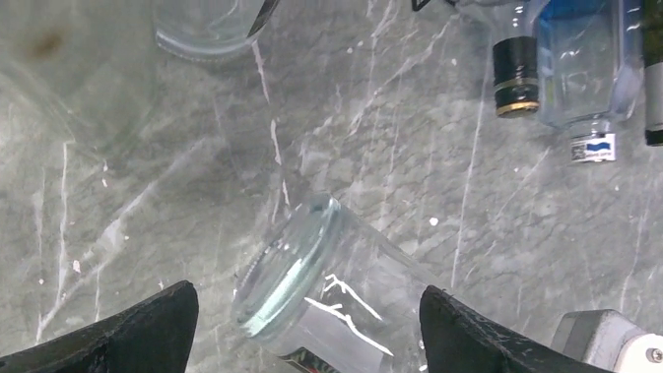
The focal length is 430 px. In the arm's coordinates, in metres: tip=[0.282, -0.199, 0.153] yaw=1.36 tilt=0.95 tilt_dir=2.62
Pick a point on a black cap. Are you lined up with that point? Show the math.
Black cap: at (515, 103)
Where the gripper would land, going straight down: (230, 263)
Gap right in the picture ≈ 0.180 m
Gap up in the picture ≈ 0.110 m
Picture right, in the arm's axes = (cos(yaw), sin(yaw)) = (cos(1.36), sin(1.36)) = (0.209, 0.978)
Picture up, in the arm's axes = (-sin(yaw), cos(yaw)) = (-0.978, 0.209)
Move = gap right · picture right + gap up · picture up = 0.180 · (0.209, 0.978) + 0.110 · (-0.978, 0.209) = (-0.070, 0.199) m
Target = tip + move = (0.282, -0.199) + (-0.070, 0.199) = (0.212, 0.000) m
Distance to move = √((-0.070)² + 0.199²) = 0.211 m
Lined up (within 0.02 m)? 0.211 ≥ 0.02, so no
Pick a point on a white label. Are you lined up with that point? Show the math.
White label: at (594, 150)
Where the gripper would land, going straight down: (230, 263)
Gap right in the picture ≈ 0.260 m
Gap up in the picture ≈ 0.084 m
Picture right, in the arm's axes = (cos(yaw), sin(yaw)) = (cos(1.36), sin(1.36)) = (0.209, 0.978)
Picture up, in the arm's axes = (-sin(yaw), cos(yaw)) = (-0.978, 0.209)
Move = gap right · picture right + gap up · picture up = 0.260 · (0.209, 0.978) + 0.084 · (-0.978, 0.209) = (-0.028, 0.272) m
Target = tip + move = (0.282, -0.199) + (-0.028, 0.272) = (0.254, 0.073) m
Distance to move = √((-0.028)² + 0.272²) = 0.273 m
Lined up (within 0.02 m)? 0.273 ≥ 0.02, so no
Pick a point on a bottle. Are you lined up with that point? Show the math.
Bottle: at (588, 29)
Where the gripper would land, going straight down: (230, 263)
Gap right in the picture ≈ 0.251 m
Gap up in the picture ≈ 0.174 m
Picture right, in the arm's axes = (cos(yaw), sin(yaw)) = (cos(1.36), sin(1.36)) = (0.209, 0.978)
Picture up, in the arm's axes = (-sin(yaw), cos(yaw)) = (-0.978, 0.209)
Move = gap right · picture right + gap up · picture up = 0.251 · (0.209, 0.978) + 0.174 · (-0.978, 0.209) = (-0.118, 0.282) m
Target = tip + move = (0.282, -0.199) + (-0.118, 0.282) = (0.164, 0.083) m
Distance to move = √((-0.118)² + 0.282²) = 0.306 m
Lined up (within 0.02 m)? 0.306 ≥ 0.02, so no
